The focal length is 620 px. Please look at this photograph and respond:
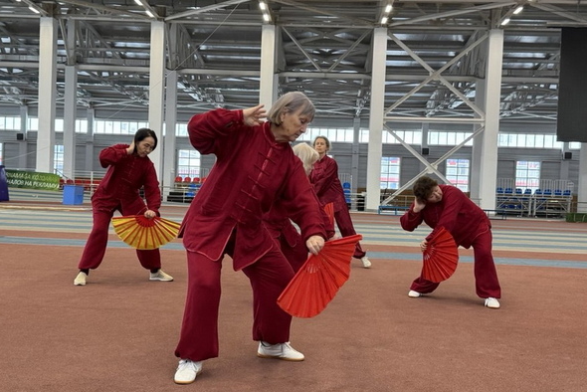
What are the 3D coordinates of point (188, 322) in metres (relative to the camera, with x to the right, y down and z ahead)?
(-0.63, 0.76, 3.73)

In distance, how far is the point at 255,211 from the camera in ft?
12.5

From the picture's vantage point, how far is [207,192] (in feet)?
12.5

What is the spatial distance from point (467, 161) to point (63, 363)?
5278 centimetres

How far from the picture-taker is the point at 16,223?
14909 millimetres

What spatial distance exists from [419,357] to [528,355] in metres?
0.83

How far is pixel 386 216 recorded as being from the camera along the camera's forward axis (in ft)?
83.7

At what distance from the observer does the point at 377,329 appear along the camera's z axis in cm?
524

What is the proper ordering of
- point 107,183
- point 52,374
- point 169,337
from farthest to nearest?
point 107,183
point 169,337
point 52,374

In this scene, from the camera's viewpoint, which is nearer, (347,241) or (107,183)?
(347,241)

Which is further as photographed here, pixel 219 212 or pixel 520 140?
pixel 520 140

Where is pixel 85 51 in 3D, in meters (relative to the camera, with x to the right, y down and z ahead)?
(-10.98, -7.63, 32.54)

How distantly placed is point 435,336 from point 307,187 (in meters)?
1.88

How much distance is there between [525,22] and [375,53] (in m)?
7.52

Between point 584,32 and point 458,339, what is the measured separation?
22.1m

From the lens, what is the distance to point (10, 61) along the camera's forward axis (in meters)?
33.6

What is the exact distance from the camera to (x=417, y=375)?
12.9ft

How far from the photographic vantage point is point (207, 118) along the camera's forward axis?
358cm

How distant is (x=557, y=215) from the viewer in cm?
3376

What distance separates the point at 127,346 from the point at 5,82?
47728 millimetres

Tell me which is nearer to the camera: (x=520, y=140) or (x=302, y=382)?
(x=302, y=382)

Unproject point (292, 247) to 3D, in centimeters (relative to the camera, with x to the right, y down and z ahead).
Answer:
(-1, 45, 548)

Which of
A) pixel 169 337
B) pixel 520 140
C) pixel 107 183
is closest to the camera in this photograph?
pixel 169 337
